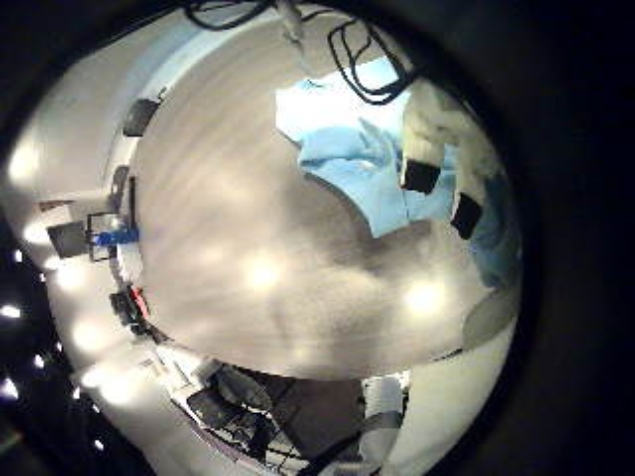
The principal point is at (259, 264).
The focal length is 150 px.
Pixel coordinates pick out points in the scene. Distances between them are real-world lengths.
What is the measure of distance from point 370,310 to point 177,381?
257.4cm

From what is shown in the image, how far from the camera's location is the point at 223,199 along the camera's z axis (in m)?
0.299

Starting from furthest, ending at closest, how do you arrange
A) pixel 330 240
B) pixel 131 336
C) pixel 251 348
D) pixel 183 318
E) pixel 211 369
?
pixel 131 336 → pixel 211 369 → pixel 183 318 → pixel 251 348 → pixel 330 240

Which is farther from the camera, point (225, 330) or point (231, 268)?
point (225, 330)

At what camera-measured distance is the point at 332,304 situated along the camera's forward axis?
0.724 feet

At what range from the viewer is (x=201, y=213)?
1.128 feet

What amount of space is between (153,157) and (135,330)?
480.9 centimetres

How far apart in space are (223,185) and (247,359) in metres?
0.440

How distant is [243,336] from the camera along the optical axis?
34.9cm

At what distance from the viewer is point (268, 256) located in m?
0.267

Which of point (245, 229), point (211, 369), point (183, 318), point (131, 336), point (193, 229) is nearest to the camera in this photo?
point (245, 229)

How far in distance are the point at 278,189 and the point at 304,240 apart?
9.7 centimetres

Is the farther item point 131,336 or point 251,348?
point 131,336

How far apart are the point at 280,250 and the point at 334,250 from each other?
0.289ft

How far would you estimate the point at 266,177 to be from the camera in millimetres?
238

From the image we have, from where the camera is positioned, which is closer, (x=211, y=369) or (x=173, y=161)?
(x=173, y=161)

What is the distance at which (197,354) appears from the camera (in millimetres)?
1520

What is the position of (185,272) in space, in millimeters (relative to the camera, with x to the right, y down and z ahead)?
(-227, 27, 433)

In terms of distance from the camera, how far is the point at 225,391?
1.083m

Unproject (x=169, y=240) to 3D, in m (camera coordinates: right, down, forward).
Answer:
(-0.304, -0.079, 0.459)

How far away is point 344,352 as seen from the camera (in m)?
0.220

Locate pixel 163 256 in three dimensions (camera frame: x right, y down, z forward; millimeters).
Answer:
(-362, -28, 508)

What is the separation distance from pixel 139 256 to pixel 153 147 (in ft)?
1.824
